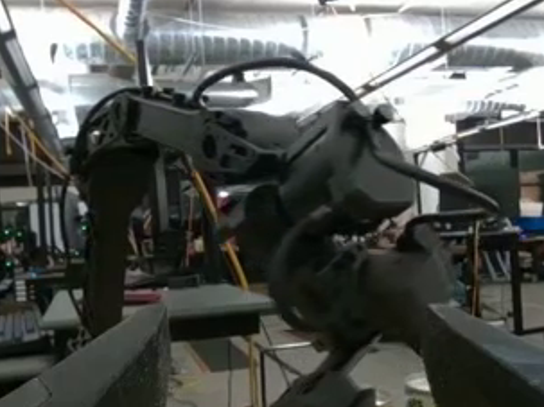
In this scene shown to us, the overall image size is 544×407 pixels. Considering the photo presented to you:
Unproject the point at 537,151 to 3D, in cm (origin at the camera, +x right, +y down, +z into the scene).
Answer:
(233.6, -45.3, 523.4)

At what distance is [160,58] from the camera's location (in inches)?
175.86

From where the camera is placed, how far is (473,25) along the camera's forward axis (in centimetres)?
450.6

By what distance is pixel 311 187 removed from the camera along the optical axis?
1.223 ft

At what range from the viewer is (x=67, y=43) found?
175.33 inches

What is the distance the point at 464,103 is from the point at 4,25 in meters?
3.882

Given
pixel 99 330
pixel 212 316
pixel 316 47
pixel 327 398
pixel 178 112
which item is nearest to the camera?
pixel 327 398

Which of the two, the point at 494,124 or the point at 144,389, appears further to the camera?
the point at 494,124

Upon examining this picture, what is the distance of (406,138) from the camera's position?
207.97 inches

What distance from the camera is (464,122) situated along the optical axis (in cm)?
534.2

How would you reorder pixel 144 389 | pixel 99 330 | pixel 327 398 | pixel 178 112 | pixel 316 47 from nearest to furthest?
pixel 144 389, pixel 327 398, pixel 178 112, pixel 99 330, pixel 316 47

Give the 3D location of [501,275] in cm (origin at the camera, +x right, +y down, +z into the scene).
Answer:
(183.0, 57.8, 469.7)

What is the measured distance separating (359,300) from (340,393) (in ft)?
0.200

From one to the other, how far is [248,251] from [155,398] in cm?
32.1

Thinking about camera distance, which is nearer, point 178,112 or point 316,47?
point 178,112

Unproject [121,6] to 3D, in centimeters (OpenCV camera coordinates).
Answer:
(-103.9, -135.3, 400.9)

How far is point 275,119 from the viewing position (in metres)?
0.444

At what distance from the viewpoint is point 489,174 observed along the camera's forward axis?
508.5cm

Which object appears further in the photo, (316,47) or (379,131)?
(316,47)

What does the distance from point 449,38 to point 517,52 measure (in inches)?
30.91

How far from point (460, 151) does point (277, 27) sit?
1988 millimetres

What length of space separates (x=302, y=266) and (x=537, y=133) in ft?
17.954

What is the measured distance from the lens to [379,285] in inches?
14.71
